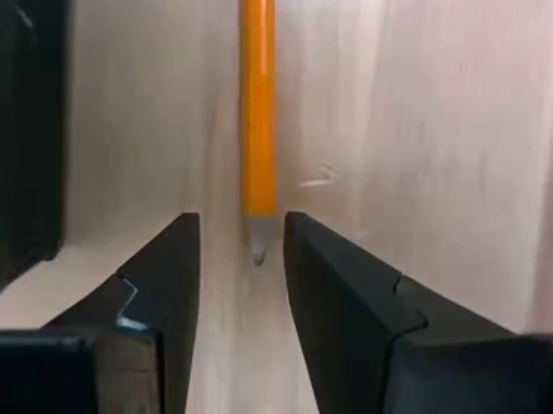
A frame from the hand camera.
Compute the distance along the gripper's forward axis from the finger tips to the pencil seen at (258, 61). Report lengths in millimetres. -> around 15 millimeters
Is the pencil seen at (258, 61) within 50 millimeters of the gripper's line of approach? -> yes
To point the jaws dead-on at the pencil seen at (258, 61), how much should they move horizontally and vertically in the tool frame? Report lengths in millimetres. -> 2 millimeters right, then 38 millimeters up
